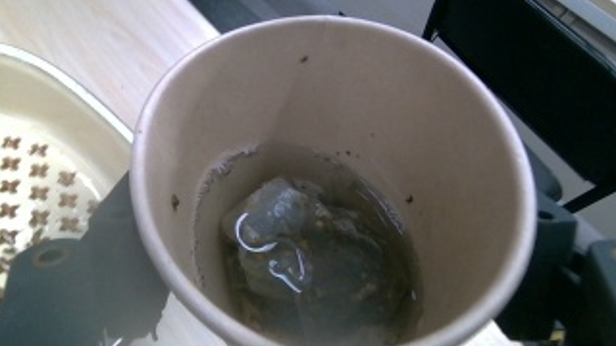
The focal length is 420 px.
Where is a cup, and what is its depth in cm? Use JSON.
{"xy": [326, 83], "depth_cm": 11.0}
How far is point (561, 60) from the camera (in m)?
0.644
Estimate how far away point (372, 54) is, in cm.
9.6
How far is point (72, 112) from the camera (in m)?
0.178
